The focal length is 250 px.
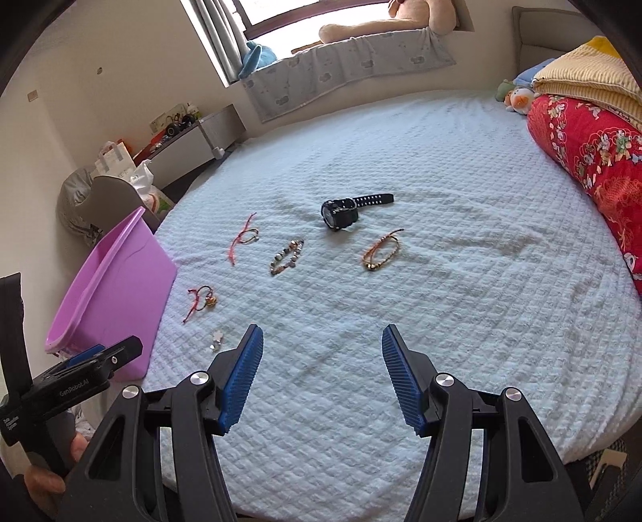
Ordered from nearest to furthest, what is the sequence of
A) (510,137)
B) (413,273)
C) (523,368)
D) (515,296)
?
(523,368), (515,296), (413,273), (510,137)

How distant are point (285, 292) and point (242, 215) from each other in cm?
32.3

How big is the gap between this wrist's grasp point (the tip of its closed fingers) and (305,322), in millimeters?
200

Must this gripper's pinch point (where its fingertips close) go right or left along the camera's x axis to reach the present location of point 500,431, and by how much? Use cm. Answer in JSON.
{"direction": "right", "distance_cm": 5.6}

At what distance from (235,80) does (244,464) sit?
5.562 ft

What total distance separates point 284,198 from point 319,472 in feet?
1.777

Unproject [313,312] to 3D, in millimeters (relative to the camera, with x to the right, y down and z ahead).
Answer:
(-13, 52, 334)

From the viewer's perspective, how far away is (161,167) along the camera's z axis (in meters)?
0.974

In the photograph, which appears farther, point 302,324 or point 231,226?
point 231,226

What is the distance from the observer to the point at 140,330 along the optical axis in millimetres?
368

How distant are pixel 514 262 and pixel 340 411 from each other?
0.302m

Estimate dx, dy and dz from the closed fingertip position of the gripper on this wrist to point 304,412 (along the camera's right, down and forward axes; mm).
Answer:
(-21, 118, 113)

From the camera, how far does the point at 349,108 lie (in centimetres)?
104.7

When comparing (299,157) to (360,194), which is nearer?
(360,194)

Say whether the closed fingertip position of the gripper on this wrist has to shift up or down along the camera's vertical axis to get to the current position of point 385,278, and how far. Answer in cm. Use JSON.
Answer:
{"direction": "up", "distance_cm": 3.0}

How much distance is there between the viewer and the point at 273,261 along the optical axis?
1.414 ft

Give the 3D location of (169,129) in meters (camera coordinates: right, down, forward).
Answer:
(-0.798, -0.754, 0.940)

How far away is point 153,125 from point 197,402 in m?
1.843

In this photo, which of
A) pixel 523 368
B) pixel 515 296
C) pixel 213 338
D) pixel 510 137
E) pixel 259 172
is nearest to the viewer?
pixel 523 368

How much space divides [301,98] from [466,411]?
145.6cm

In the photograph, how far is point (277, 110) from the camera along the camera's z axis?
45.62 inches

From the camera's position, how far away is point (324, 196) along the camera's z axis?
1.719 feet

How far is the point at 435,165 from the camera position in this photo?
1.571ft

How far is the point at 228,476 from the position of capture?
0.206 m

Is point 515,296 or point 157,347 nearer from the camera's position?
point 515,296

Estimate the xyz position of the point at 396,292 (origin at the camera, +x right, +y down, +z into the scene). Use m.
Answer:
(0.096, 0.024, 0.310)

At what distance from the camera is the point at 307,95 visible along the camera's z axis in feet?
3.564
